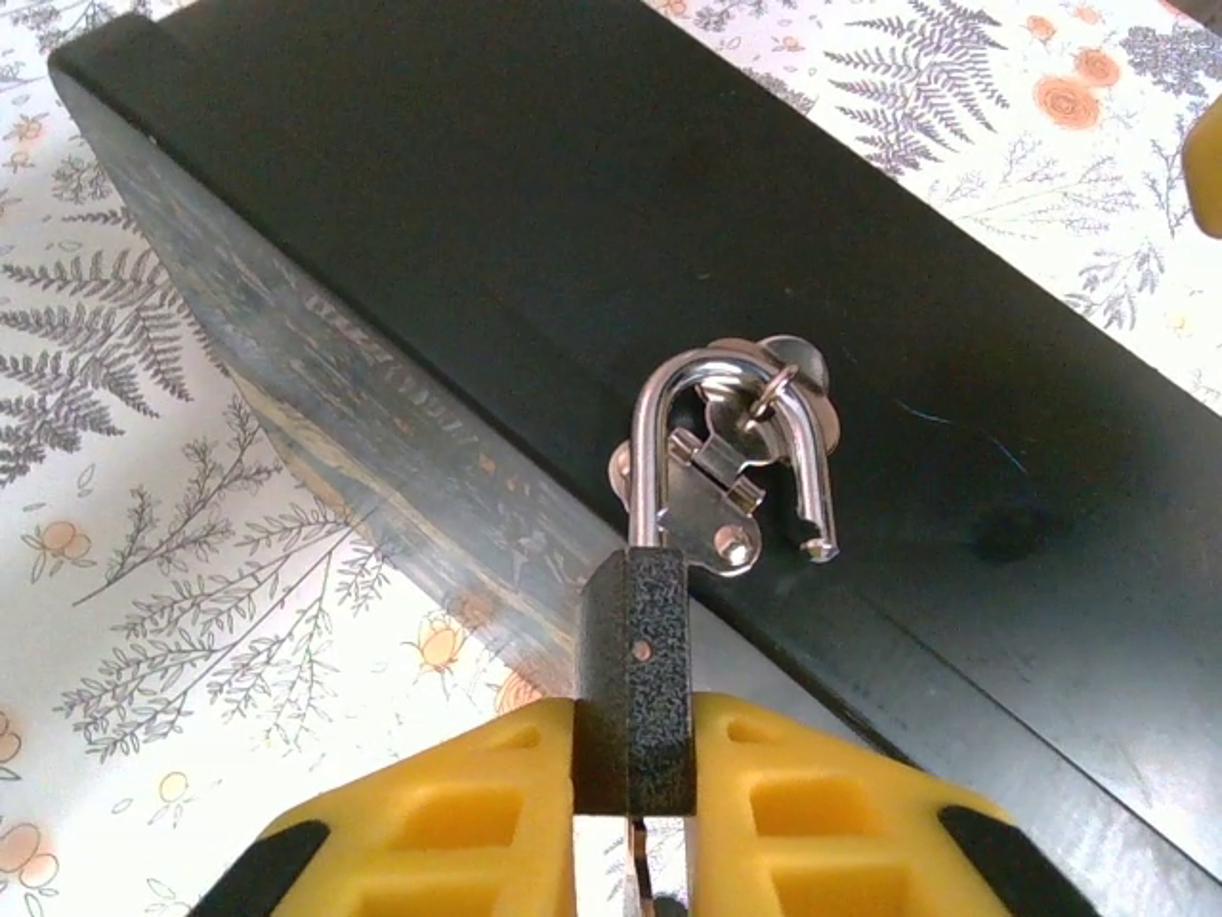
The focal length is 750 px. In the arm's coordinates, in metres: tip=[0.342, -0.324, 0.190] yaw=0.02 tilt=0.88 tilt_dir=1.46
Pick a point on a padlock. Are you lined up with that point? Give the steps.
Padlock: at (634, 612)
Spot straight below the gripper: (631, 732)
Offset right in the picture ≈ -0.003 m
Offset up in the picture ≈ 0.011 m
Picture right, in the arm's axes = (cos(yaw), sin(yaw)) = (cos(0.02), sin(0.02)) = (1.000, 0.020)
Picture up, in the arm's axes = (-sin(yaw), cos(yaw)) = (-0.020, 1.000)
Move = offset right · picture right + offset up · picture up = -0.003 · (1.000, 0.020) + 0.011 · (-0.020, 1.000) = (-0.003, 0.011) m
New position = tip + move = (0.342, -0.324) + (-0.003, 0.011) = (0.339, -0.313) m
Distance to move = √((-0.003)² + 0.011²) = 0.011 m
Lined up (within 0.02 m)? 0.011 < 0.02, so yes
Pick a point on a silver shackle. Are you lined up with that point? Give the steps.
Silver shackle: at (663, 409)
Spot straight below the gripper: (631, 732)
Offset right in the picture ≈ 0.003 m
Offset up in the picture ≈ 0.039 m
Picture right, in the arm's axes = (cos(yaw), sin(yaw)) = (cos(0.02), sin(0.02)) = (1.000, 0.020)
Picture up, in the arm's axes = (-sin(yaw), cos(yaw)) = (-0.020, 1.000)
Move = offset right · picture right + offset up · picture up = 0.003 · (1.000, 0.020) + 0.039 · (-0.020, 1.000) = (0.002, 0.039) m
New position = tip + move = (0.342, -0.324) + (0.002, 0.039) = (0.344, -0.285) m
Distance to move = √(0.002² + 0.039²) = 0.039 m
Lined up (within 0.02 m)? 0.039 ≥ 0.02, so no
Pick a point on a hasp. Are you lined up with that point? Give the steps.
Hasp: at (736, 512)
Spot straight below the gripper: (631, 732)
Offset right in the picture ≈ 0.014 m
Offset up in the picture ≈ 0.028 m
Picture right, in the arm's axes = (cos(yaw), sin(yaw)) = (cos(0.02), sin(0.02)) = (1.000, 0.020)
Picture up, in the arm's axes = (-sin(yaw), cos(yaw)) = (-0.020, 1.000)
Move = offset right · picture right + offset up · picture up = 0.014 · (1.000, 0.020) + 0.028 · (-0.020, 1.000) = (0.013, 0.028) m
New position = tip + move = (0.342, -0.324) + (0.013, 0.028) = (0.355, -0.296) m
Distance to move = √(0.013² + 0.028²) = 0.031 m
Lined up (within 0.02 m)? 0.031 ≥ 0.02, so no
